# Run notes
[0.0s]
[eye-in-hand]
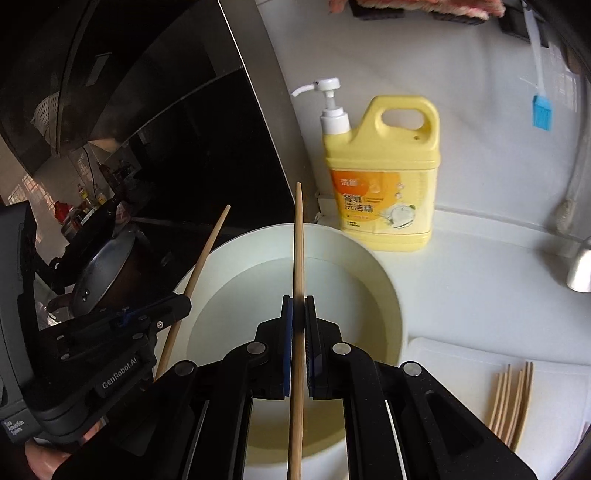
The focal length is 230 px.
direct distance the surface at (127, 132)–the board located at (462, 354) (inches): 29.3
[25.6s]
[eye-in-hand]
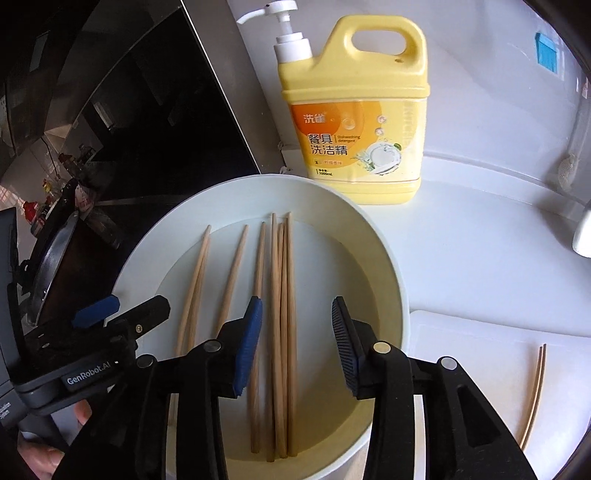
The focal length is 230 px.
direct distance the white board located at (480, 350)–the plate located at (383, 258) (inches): 5.2
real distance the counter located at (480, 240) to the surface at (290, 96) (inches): 10.2
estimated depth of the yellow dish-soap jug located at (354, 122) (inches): 7.0
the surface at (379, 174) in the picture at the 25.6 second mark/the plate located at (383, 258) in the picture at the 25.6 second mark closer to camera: plate located at (383, 258) in the picture at the 25.6 second mark
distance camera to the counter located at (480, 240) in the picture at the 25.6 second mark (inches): 8.0
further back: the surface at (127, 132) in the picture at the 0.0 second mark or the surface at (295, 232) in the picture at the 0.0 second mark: surface at (127, 132) in the picture at the 0.0 second mark
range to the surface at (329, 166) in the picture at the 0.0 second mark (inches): 10.0
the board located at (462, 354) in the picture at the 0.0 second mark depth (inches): 7.3
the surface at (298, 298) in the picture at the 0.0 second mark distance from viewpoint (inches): 5.0
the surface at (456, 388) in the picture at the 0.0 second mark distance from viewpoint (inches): 6.4
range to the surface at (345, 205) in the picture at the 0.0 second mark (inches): 11.4
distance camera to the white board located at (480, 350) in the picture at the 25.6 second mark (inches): 5.5
